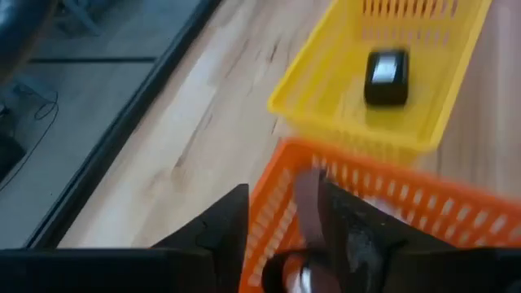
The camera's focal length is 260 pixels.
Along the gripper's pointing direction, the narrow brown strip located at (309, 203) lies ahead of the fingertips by 1.8in.
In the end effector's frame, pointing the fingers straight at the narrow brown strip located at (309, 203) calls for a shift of 0.7in to the right and 1.2in down.
